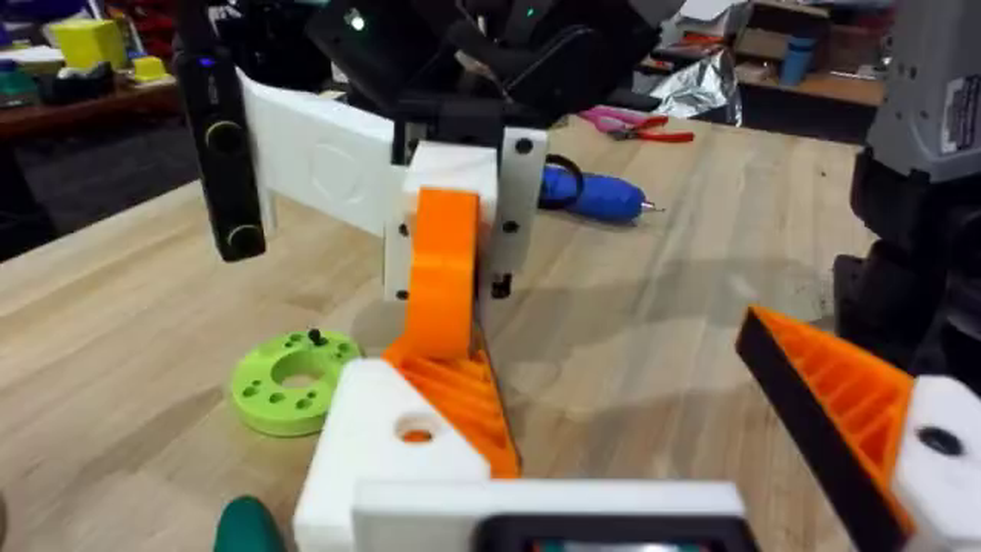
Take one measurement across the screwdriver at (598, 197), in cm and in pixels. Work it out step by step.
Real span ≈ 4.9 cm
Edge pixels: (594, 220), (603, 175)
Apparent span = √((603 - 594)² + (220 - 175)²) = 46 px
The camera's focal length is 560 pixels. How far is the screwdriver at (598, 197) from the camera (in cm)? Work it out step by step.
Distance = focal length × real span / apparent span = 560 × 4.9 / 46 = 59.7 cm
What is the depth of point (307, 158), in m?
0.283
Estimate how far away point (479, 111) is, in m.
0.229
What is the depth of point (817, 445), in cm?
16.3
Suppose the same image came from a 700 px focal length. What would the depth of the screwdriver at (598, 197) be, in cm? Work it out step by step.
Distance = focal length × real span / apparent span = 700 × 4.9 / 46 = 74.6 cm
